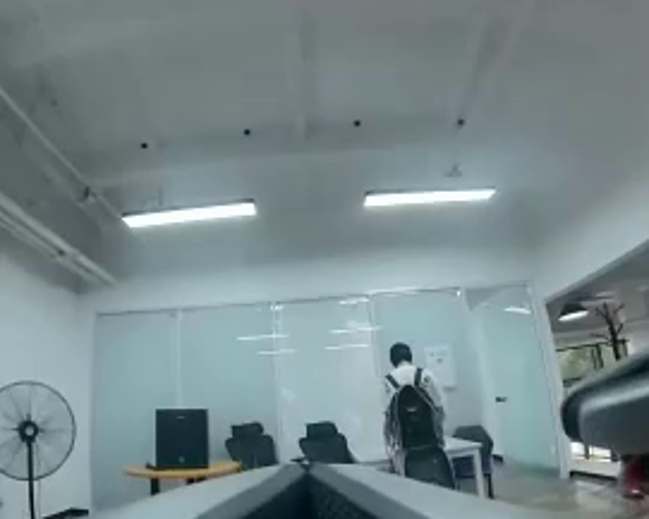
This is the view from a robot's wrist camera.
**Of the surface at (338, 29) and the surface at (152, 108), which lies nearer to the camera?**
the surface at (338, 29)

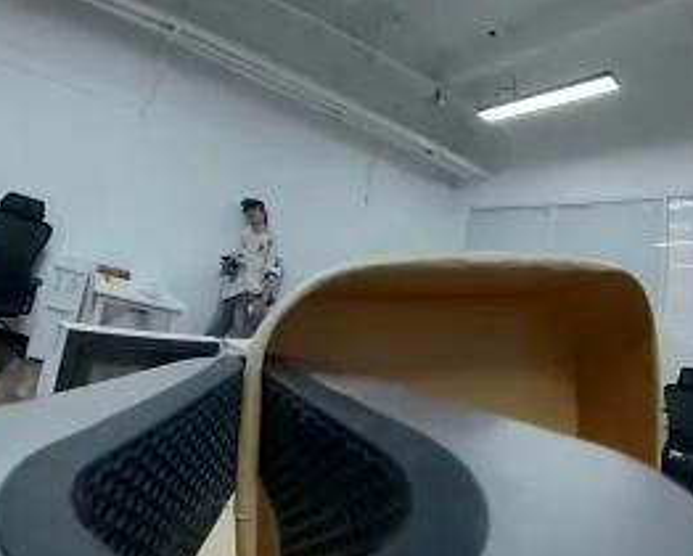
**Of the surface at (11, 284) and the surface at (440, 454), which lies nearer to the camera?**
the surface at (440, 454)

